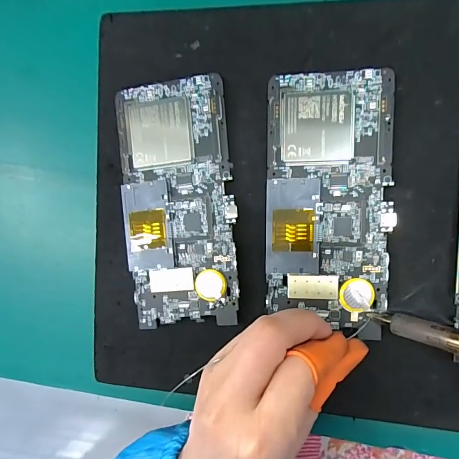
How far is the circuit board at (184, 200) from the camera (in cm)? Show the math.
Edge pixels: (168, 81), (189, 319)
Actual size: about 15.4 cm
Size in the image = sqrt((189 - 168)^2 + (319 - 81)^2) = 239 px
Focal length: about 350 px
Distance = focal length * actual size / size in the image = 350 * 15.4 / 239 = 22.6 cm
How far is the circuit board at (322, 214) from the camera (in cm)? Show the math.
Edge pixels: (336, 72), (336, 330)
Actual size: about 15.5 cm
Size in the image = 330 - 72 = 258 px
Distance = focal length * actual size / size in the image = 350 * 15.5 / 258 = 21.0 cm
